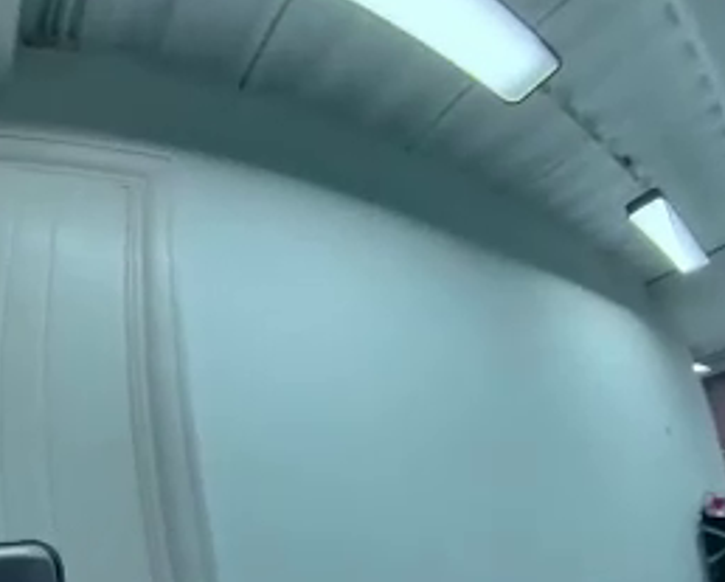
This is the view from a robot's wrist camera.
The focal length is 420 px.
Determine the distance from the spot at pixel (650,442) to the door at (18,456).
Just about 2620 mm.

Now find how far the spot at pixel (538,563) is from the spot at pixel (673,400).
It's about 2161 mm.

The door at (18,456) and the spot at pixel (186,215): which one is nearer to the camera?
The door at (18,456), I think.

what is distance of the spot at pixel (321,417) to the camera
About 906 mm.

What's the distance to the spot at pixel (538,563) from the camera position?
The camera is 1058 mm from the spot at pixel (538,563).

